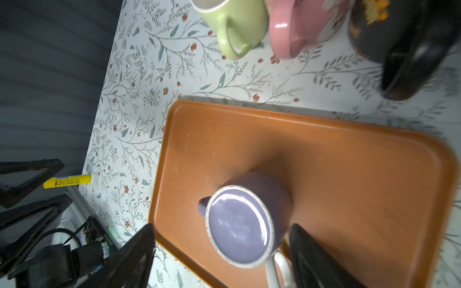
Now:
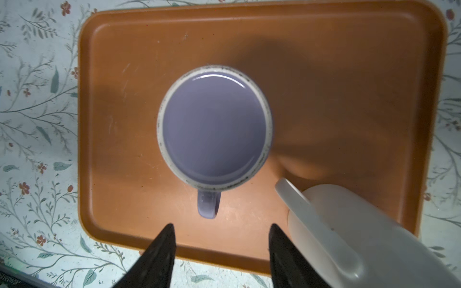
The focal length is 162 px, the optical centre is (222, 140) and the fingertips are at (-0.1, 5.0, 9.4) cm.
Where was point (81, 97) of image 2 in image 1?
[163, 144]
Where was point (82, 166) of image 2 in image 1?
[156, 187]
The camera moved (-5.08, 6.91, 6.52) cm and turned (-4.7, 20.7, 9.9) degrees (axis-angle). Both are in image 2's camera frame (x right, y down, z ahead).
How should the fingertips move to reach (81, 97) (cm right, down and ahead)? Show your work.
In image 1: (163, 144)
Lens distortion: small
Without the rotation = (163, 144) rotated by (4.7, -20.7, -9.9) degrees = (84, 148)
Parallax in y = 148 - 97 = 51 px
Pixels from centre = 148 - 140 = 8 px
Depth = (focal length * move down - pixels from centre * move ahead) / parallax = (162 * 6.91 - 8 * 6.52) / 51 = (1119.42 - 52.16) / 51 = 1067.26 / 51 = 20.9 cm
Right of the camera ~ -18.3 cm
Down from the camera ~ -5.3 cm
Offset = (right, down, depth) - fingertips = (-18.3, -5.3, 20.9) - (-0.1, 5.0, 9.4) = (-18.2, -10.3, 11.5) cm
Is that point where the fingertips would close? no
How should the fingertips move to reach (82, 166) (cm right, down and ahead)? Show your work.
In image 1: (156, 187)
Lens distortion: small, but non-square pixels can throw off triangulation
Depth ~ 21.1 cm
Right of the camera ~ -18.3 cm
Down from the camera ~ 3.2 cm
Offset = (right, down, depth) - fingertips = (-18.3, 3.2, 21.1) - (-0.1, 5.0, 9.4) = (-18.2, -1.8, 11.7) cm
Is that point where the fingertips would close? no
